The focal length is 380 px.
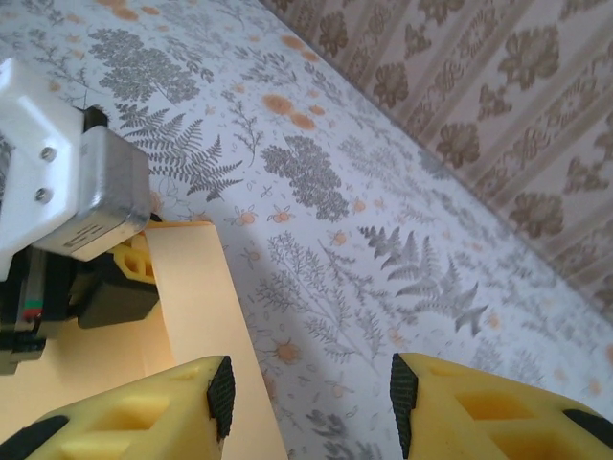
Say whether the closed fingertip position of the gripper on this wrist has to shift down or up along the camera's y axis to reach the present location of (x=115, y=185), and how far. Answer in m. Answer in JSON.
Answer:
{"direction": "up", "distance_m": 0.052}

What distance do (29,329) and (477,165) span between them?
20.85 inches

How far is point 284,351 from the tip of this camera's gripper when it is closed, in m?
0.21

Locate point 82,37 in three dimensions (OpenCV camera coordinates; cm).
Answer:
(-27.0, -22.8, 44.0)

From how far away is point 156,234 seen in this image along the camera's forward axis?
0.20 meters

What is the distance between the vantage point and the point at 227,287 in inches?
7.73

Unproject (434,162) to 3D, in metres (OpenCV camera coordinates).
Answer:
(0.177, -0.095, 0.527)

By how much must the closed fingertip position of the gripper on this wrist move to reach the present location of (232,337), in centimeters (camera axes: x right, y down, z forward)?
(-3.9, 1.7, 8.9)

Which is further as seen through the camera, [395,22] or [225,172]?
[395,22]

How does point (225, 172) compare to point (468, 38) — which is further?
point (468, 38)

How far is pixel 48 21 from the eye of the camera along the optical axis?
0.44 meters

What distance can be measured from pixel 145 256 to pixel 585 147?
47.9 cm

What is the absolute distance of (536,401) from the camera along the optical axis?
6.5 centimetres

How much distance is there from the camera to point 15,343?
0.537 ft

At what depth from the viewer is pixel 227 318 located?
0.612 feet

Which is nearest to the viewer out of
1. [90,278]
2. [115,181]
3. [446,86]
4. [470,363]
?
[115,181]

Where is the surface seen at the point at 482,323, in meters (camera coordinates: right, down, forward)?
(0.175, 0.095, 0.377)

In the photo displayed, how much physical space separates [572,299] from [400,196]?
0.24 m

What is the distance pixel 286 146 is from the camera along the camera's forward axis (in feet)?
1.45

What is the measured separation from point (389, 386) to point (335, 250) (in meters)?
0.13

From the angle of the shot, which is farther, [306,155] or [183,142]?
[306,155]

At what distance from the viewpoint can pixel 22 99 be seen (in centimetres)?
13.3

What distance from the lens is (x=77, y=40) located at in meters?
0.43

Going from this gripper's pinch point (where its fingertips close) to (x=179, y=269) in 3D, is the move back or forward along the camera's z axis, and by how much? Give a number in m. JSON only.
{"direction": "forward", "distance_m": 0.101}

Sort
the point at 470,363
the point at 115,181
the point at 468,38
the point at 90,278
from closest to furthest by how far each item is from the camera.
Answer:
the point at 115,181 < the point at 90,278 < the point at 470,363 < the point at 468,38

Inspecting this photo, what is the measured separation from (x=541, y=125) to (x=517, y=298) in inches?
8.39

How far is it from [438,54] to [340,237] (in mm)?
313
